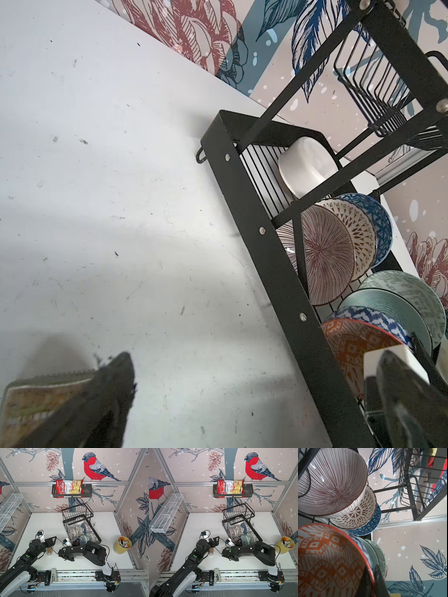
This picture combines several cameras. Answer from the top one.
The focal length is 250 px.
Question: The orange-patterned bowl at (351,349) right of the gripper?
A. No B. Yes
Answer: B

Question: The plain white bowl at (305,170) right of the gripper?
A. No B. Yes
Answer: B

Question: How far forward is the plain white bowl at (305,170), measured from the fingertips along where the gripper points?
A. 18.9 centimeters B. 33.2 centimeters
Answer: B

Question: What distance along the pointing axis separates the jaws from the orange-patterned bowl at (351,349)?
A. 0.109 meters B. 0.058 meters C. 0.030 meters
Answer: A

